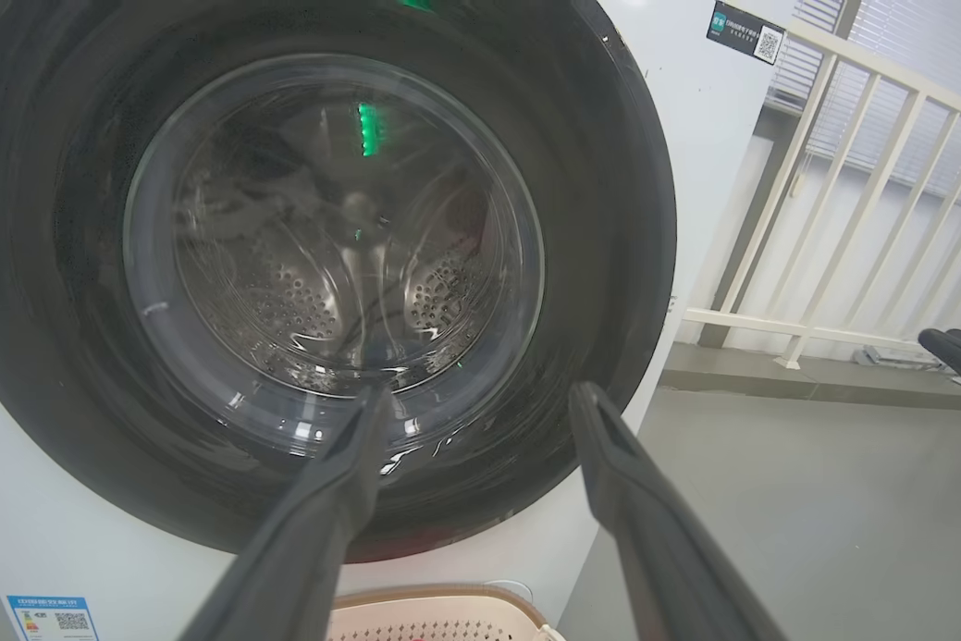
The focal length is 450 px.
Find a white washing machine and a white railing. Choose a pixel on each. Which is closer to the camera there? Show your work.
White washing machine: pixel (254, 206), depth ≈ 33.7 cm
White railing: pixel (942, 294), depth ≈ 179.4 cm
Depths: 33.7 < 179.4
Closer to the camera: white washing machine
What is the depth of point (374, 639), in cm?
48.1
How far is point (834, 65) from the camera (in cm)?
127.3
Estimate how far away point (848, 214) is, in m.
1.557
